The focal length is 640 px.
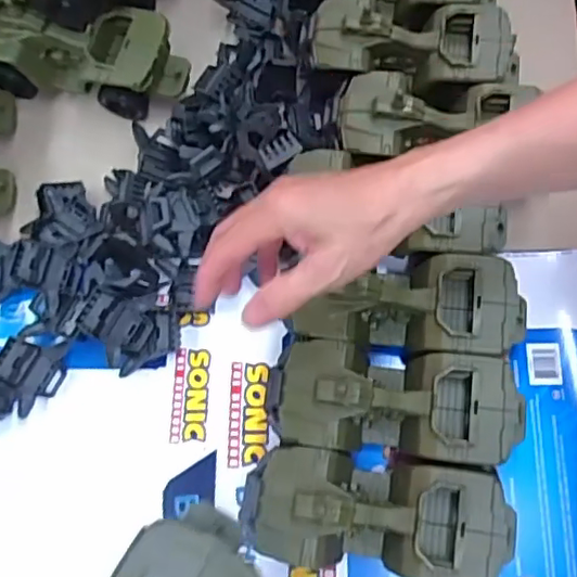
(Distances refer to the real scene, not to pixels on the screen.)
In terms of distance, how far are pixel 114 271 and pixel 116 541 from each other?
0.703 ft

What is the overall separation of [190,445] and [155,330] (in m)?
0.10

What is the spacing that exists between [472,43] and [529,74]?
19.27 inches

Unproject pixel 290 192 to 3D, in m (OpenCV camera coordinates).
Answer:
(0.001, -0.052, 0.345)

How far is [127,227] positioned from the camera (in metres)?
0.57

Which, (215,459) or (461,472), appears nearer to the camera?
(461,472)

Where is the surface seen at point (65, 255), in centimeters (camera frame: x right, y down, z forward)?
(-18.8, -2.8, 55.8)

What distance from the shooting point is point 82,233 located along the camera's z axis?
569 mm

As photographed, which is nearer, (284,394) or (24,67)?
(284,394)

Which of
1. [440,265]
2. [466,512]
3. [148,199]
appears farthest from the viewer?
[148,199]

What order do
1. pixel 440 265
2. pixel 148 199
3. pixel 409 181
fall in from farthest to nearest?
pixel 148 199
pixel 440 265
pixel 409 181

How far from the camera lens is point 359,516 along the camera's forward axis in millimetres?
437

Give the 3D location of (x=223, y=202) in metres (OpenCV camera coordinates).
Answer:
(-0.057, -0.077, 0.577)

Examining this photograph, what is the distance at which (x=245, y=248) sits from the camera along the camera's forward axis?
0.36 metres

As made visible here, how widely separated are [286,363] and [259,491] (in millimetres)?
93

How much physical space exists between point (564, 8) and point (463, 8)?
0.44 meters

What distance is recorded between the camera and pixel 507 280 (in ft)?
1.57

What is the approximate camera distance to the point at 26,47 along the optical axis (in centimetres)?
58.1

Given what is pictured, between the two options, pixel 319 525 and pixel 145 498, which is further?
pixel 145 498

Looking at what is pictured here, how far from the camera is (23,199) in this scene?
629mm

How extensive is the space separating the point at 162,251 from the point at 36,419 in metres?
0.17

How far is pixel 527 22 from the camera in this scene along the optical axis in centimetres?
89.8

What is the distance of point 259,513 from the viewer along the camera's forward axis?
17.74 inches
